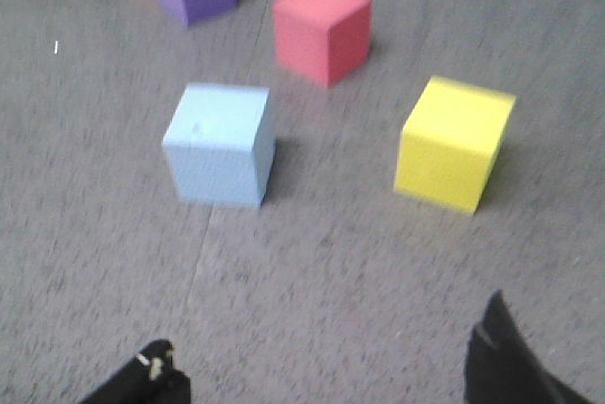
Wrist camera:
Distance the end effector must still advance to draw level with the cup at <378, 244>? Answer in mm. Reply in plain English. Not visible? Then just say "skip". skip
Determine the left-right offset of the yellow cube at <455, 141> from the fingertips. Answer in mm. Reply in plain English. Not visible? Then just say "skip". From here, 86 mm to the right.
